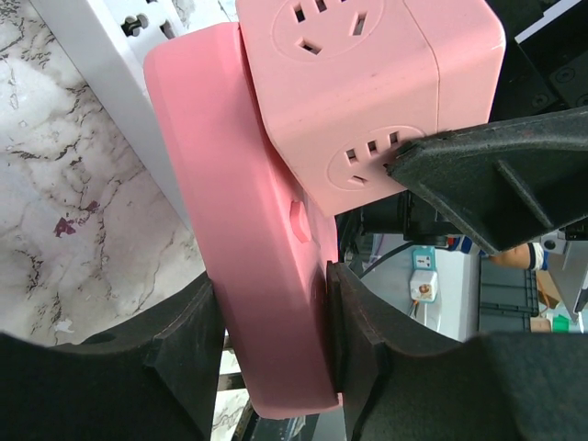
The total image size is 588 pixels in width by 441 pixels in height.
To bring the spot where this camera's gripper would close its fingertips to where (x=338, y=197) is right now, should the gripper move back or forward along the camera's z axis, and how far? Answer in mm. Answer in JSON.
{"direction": "back", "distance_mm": 27}

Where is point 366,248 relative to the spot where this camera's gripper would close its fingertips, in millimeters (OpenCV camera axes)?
(114, 18, 412)

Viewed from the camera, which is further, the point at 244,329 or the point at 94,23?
the point at 94,23

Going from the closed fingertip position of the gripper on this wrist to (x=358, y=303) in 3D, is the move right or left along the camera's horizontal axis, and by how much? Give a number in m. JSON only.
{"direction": "right", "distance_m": 0.023}

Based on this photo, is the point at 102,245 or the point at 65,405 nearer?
the point at 65,405

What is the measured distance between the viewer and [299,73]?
9.1 centimetres

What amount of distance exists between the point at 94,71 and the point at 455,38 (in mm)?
161

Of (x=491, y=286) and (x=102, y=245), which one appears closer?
(x=102, y=245)

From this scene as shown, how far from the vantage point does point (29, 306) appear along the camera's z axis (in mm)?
155

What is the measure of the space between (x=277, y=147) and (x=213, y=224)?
0.105 feet

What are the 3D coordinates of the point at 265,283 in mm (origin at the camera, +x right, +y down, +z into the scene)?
(-10, 18, 114)

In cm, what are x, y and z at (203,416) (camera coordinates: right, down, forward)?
(-2.7, 5.5, 10.3)

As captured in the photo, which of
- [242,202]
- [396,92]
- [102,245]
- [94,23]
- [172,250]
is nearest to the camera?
[396,92]

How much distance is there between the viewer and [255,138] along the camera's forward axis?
10.1 centimetres

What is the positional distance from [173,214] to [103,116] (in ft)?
0.23

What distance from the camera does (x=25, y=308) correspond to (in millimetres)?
153

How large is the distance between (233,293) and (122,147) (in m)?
0.12

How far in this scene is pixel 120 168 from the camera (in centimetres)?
19.2

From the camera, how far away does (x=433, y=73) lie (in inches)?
3.31

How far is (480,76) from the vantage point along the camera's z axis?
0.286 ft

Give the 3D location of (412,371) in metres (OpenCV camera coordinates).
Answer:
(0.016, 0.020, 0.048)

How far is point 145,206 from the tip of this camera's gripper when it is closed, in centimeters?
10.4

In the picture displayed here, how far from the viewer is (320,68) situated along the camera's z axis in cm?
9.0

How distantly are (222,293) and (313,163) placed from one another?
50 mm

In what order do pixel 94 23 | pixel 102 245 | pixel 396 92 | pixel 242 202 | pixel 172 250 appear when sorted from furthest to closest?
pixel 172 250 > pixel 102 245 > pixel 94 23 > pixel 242 202 > pixel 396 92

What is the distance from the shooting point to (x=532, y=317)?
2246 millimetres

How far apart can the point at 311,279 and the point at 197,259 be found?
0.14 meters
